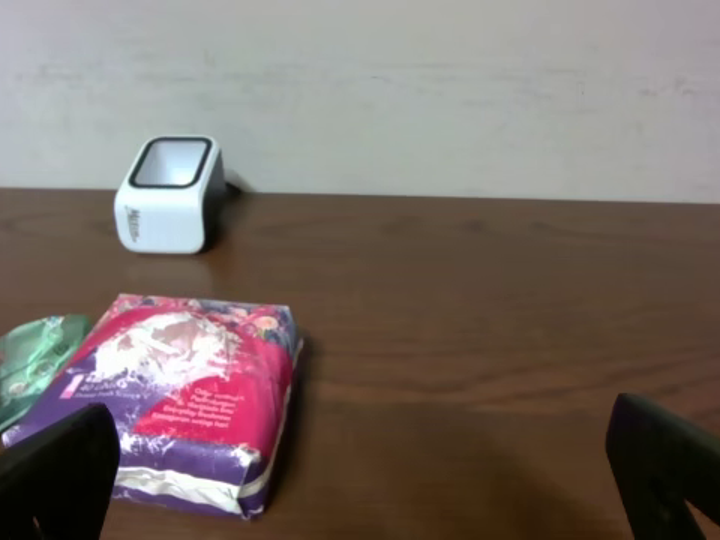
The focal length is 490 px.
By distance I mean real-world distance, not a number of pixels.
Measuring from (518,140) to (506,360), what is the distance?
309mm

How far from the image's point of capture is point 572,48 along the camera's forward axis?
50.8 cm

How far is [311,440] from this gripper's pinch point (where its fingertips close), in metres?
0.212

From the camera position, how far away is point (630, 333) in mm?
380

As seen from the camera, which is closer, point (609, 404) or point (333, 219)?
point (609, 404)

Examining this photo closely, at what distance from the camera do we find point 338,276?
45.2cm

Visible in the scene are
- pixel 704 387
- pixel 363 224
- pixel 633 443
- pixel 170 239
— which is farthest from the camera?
pixel 363 224

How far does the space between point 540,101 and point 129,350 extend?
482 millimetres

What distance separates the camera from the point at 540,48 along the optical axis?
1.673 feet

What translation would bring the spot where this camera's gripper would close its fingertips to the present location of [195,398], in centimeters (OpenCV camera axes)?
(-8.2, 3.0, 15.0)

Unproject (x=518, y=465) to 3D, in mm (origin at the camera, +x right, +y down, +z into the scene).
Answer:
(90, 112, 278)

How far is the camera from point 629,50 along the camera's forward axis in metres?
0.504

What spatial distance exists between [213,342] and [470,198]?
41.0cm

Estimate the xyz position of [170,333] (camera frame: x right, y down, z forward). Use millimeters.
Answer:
(-110, 37, 281)

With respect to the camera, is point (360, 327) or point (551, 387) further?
point (360, 327)

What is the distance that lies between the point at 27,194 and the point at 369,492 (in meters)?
0.604

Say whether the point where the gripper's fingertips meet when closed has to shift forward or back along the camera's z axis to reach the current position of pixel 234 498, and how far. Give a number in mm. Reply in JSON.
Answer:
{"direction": "forward", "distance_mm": 135}

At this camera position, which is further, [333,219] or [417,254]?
[333,219]

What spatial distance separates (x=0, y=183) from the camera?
64.0 cm

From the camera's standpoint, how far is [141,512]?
0.255 metres

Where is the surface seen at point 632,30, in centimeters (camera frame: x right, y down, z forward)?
(27.8, -24.5, 49.5)

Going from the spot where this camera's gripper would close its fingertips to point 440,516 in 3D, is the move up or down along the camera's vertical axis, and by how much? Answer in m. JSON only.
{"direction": "down", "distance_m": 0.094}

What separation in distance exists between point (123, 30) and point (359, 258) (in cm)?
36.7

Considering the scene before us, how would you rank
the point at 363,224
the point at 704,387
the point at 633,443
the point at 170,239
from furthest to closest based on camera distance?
1. the point at 363,224
2. the point at 170,239
3. the point at 704,387
4. the point at 633,443

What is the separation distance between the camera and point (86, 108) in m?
0.577

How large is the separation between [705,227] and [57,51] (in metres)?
0.752

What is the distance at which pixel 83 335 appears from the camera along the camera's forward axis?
323mm
